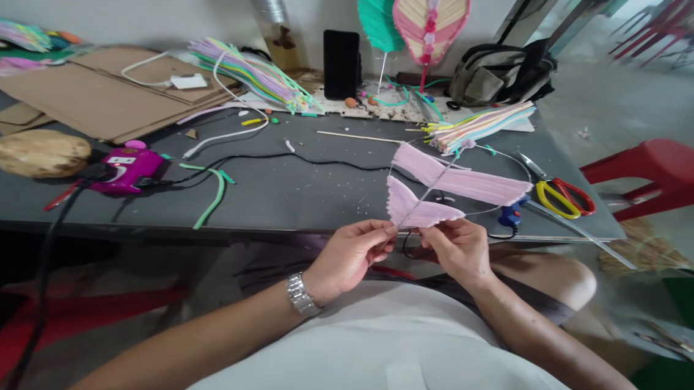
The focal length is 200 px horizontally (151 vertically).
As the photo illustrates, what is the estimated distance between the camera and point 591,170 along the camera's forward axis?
1152 millimetres

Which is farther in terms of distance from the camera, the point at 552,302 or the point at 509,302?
the point at 552,302

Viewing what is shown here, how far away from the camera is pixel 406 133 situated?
0.439m

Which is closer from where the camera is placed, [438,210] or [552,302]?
[438,210]

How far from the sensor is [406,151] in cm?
25.6

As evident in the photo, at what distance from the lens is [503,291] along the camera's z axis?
0.203m

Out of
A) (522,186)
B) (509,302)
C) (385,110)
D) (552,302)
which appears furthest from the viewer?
(385,110)

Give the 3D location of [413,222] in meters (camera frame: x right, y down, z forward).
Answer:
(0.083, 0.045, 0.236)

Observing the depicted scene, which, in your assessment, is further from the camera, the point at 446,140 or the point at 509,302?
the point at 446,140

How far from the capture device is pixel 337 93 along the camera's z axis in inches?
19.48

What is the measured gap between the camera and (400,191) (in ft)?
0.827

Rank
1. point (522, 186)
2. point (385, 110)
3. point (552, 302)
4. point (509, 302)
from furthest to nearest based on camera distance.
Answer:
point (385, 110)
point (552, 302)
point (509, 302)
point (522, 186)

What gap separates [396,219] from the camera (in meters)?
0.252

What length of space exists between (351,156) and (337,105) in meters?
0.210

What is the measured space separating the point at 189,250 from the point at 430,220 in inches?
38.75

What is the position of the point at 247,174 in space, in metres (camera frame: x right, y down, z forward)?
(-0.175, -0.050, 0.394)

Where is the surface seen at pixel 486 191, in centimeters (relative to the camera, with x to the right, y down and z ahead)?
(14.1, -0.5, 18.2)

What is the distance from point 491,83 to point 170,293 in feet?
4.769

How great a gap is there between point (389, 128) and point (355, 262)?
0.390 m

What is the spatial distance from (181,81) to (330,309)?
639 mm

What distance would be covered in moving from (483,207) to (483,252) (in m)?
0.164

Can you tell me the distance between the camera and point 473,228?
21.0 centimetres

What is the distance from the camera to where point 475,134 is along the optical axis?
391 mm
